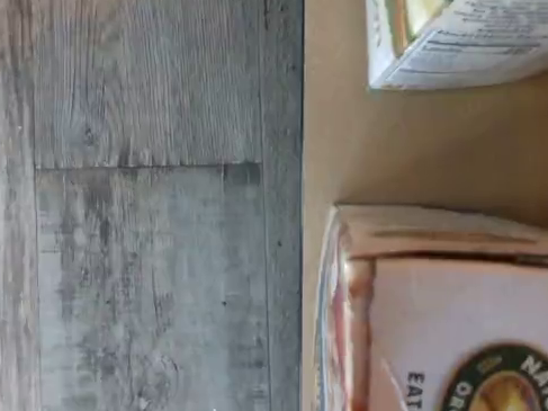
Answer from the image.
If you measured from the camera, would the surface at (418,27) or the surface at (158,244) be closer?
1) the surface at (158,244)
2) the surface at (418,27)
2) the surface at (418,27)
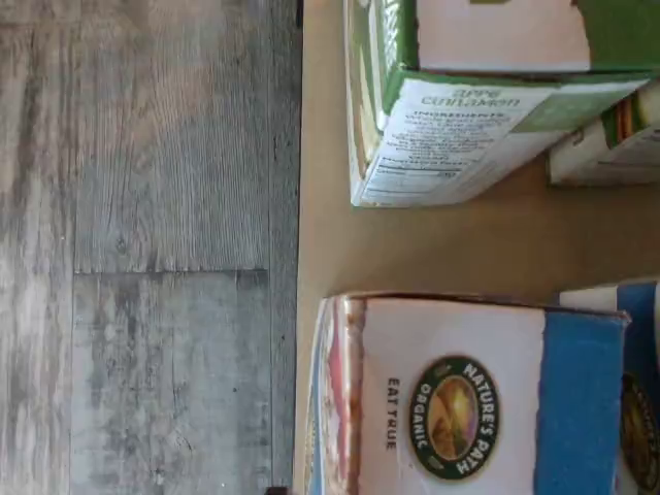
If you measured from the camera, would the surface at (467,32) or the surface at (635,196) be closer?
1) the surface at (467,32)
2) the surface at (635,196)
1) the surface at (467,32)
